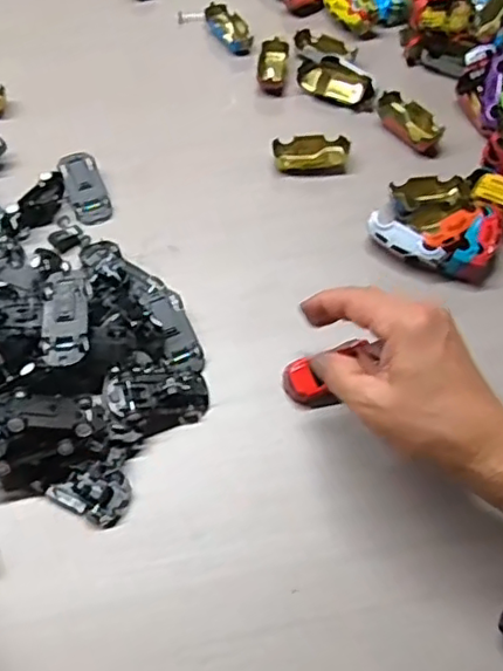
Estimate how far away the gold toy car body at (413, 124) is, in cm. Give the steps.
Endpoints: (377, 98), (440, 146)
True size ~ 7.0 cm
Apparent size = sqrt((440 - 377)**2 + (146 - 98)**2) = 79 px
Focal length ~ 670 px
Depth = focal length * true size / apparent size = 670 * 7.0 / 79 = 59.4 cm
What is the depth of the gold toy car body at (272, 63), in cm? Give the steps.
Endpoints: (277, 37), (268, 95)
True size ~ 5.6 cm
Apparent size = sqrt((277 - 268)**2 + (95 - 37)**2) = 59 px
Depth = focal length * true size / apparent size = 670 * 5.6 / 59 = 63.6 cm
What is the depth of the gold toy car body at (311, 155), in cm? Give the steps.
Endpoints: (272, 155), (349, 155)
True size ~ 6.5 cm
Apparent size = 349 - 272 = 77 px
Depth = focal length * true size / apparent size = 670 * 6.5 / 77 = 56.6 cm
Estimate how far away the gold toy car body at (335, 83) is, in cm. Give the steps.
Endpoints: (299, 65), (373, 99)
True size ~ 7.5 cm
Apparent size = sqrt((373 - 299)**2 + (99 - 65)**2) = 81 px
Depth = focal length * true size / apparent size = 670 * 7.5 / 81 = 62.0 cm
